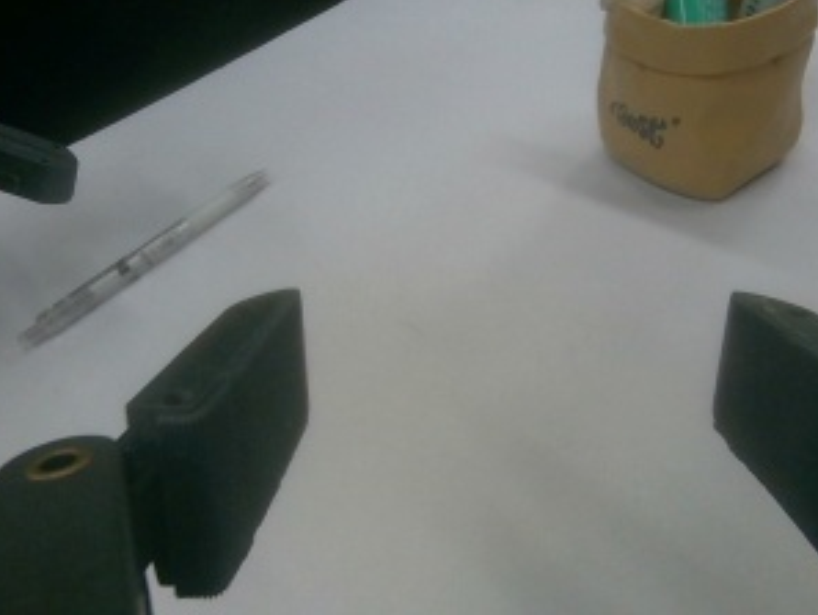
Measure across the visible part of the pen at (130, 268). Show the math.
Physical size ≈ 15.0 cm
Edges: (21, 343), (266, 175)
Size in pixels = √((266 − 21)² + (343 − 175)²) = 297 px
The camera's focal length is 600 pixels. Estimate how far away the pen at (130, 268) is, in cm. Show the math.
Distance from the camera = focal length × physical size / size in pixels = 600 × 15.0 / 297 = 30.3 cm
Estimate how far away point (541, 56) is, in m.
0.383
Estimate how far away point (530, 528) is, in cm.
17.5
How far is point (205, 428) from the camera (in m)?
0.065
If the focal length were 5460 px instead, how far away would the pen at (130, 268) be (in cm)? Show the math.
Distance from the camera = focal length × physical size / size in pixels = 5460 × 15.0 / 297 = 275.8 cm
